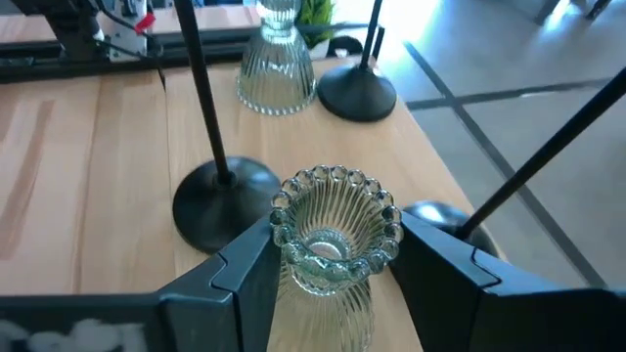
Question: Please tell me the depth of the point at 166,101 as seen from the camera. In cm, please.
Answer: The camera is 25.3 cm from the point at 166,101.

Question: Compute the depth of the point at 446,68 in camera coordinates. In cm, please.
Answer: I'd estimate 204.3 cm.

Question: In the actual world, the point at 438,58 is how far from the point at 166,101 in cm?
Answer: Just about 221.4 cm.

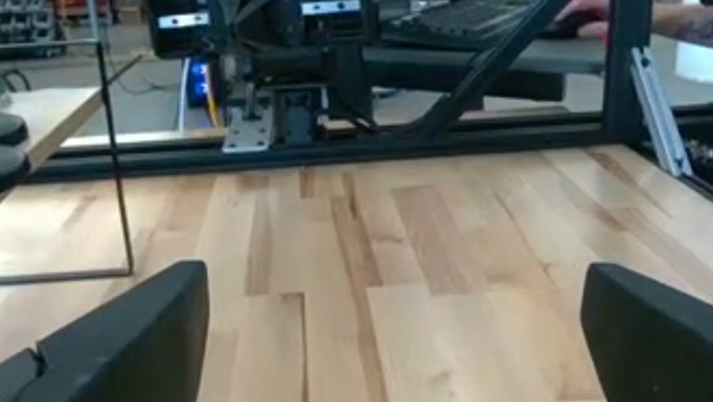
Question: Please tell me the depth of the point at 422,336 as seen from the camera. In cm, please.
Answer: The camera is 36.3 cm from the point at 422,336.

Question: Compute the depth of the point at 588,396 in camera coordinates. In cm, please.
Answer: I'd estimate 31.9 cm.

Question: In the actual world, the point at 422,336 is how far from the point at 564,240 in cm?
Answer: Just about 13.9 cm.

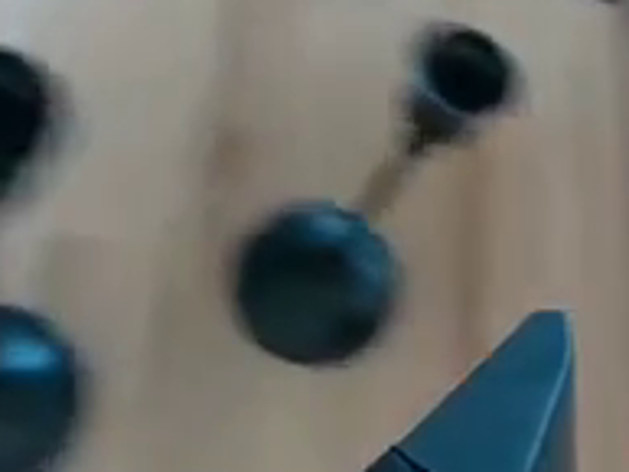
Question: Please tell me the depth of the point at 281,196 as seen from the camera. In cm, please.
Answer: The camera is 46.4 cm from the point at 281,196.

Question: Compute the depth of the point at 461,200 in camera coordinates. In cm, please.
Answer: I'd estimate 48.2 cm.

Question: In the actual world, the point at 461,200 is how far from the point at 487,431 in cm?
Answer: Just about 40.9 cm.

